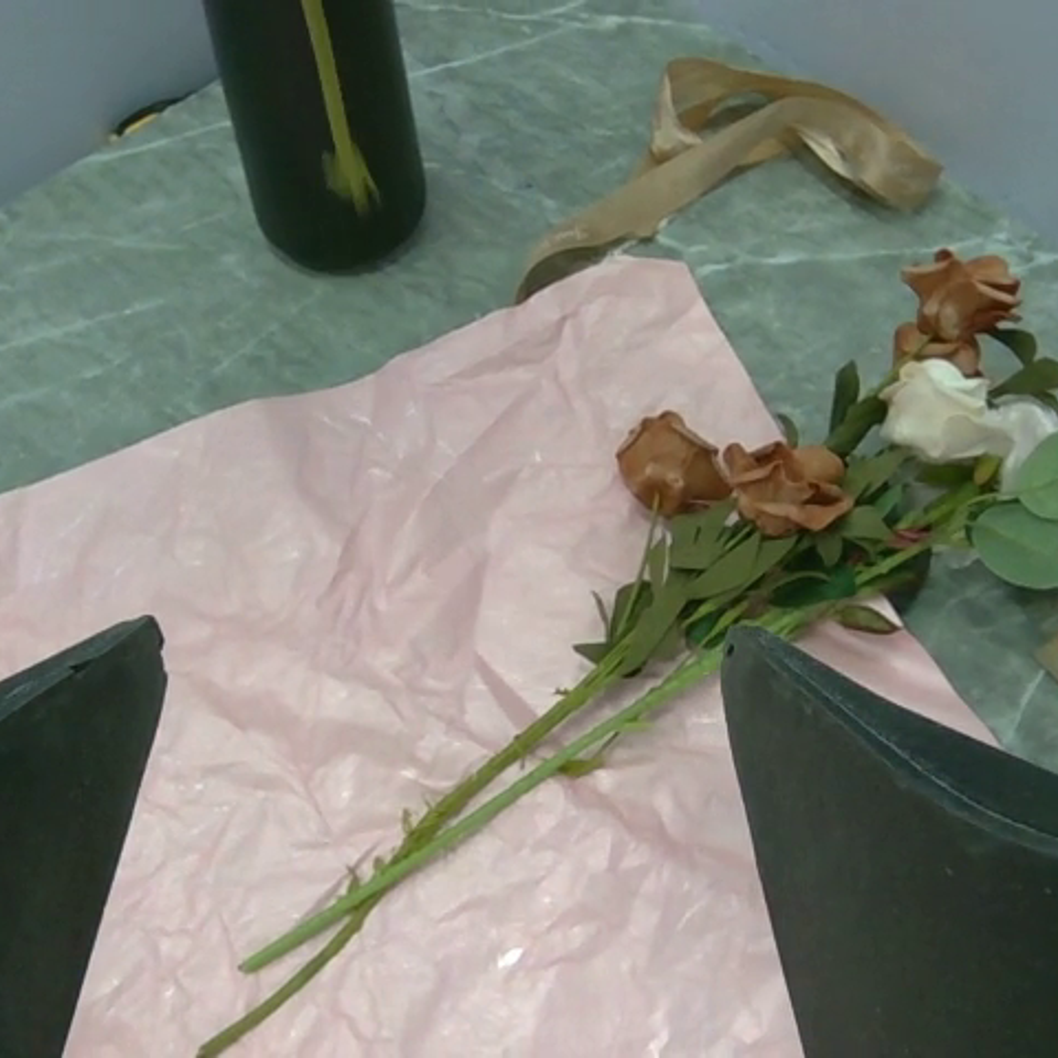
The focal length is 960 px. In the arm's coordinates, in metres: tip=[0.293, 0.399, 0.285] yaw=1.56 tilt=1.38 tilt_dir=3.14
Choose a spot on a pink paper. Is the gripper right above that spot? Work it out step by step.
Pink paper: at (362, 534)
Spot straight below the gripper: (501, 894)
Gap right in the picture ≈ -0.064 m
Gap up in the picture ≈ 0.161 m
Picture right, in the arm's axes = (cos(yaw), sin(yaw)) = (cos(1.56), sin(1.56)) = (0.011, 1.000)
Picture up, in the arm's axes = (-sin(yaw), cos(yaw)) = (-1.000, 0.011)
Move = gap right · picture right + gap up · picture up = -0.064 · (0.011, 1.000) + 0.161 · (-1.000, 0.011) = (-0.162, -0.062) m
Target = tip + move = (0.293, 0.399) + (-0.162, -0.062) = (0.131, 0.337) m
Length of the move = √((-0.162)² + (-0.062)²) = 0.173 m
Lined up (within 0.02 m)? 0.173 ≥ 0.02, so no
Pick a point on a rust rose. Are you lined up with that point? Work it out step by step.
Rust rose: at (666, 457)
Spot straight below the gripper: (501, 894)
Gap right in the picture ≈ 0.079 m
Gap up in the picture ≈ 0.182 m
Picture right, in the arm's axes = (cos(yaw), sin(yaw)) = (cos(1.56), sin(1.56)) = (0.011, 1.000)
Picture up, in the arm's axes = (-sin(yaw), cos(yaw)) = (-1.000, 0.011)
Move = gap right · picture right + gap up · picture up = 0.079 · (0.011, 1.000) + 0.182 · (-1.000, 0.011) = (-0.181, 0.081) m
Target = tip + move = (0.293, 0.399) + (-0.181, 0.081) = (0.112, 0.480) m
Length of the move = √((-0.181)² + 0.081²) = 0.198 m
Lined up (within 0.02 m)? 0.198 ≥ 0.02, so no
